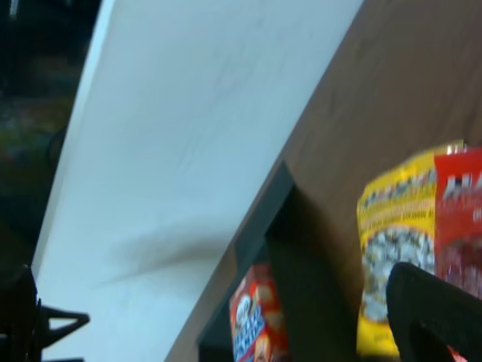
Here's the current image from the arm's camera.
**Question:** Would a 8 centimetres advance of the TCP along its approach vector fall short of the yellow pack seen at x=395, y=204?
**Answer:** yes

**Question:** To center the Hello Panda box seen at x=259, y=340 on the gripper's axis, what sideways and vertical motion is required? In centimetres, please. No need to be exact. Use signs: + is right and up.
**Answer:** [5, -20]

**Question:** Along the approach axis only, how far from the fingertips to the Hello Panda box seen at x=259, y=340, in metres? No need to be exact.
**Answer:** 0.14

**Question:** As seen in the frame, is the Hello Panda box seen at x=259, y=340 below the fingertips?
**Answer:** yes

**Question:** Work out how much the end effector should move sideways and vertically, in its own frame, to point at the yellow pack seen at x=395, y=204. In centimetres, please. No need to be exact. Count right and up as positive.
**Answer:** [16, -9]

